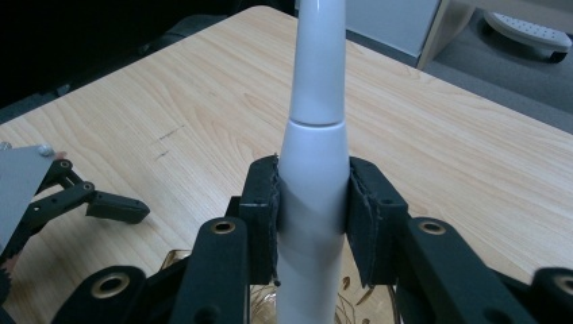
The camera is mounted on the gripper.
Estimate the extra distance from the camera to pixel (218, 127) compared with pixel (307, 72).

0.233 m.

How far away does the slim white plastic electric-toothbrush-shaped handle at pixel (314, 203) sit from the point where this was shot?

0.088 m.

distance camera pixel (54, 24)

1.097 m.

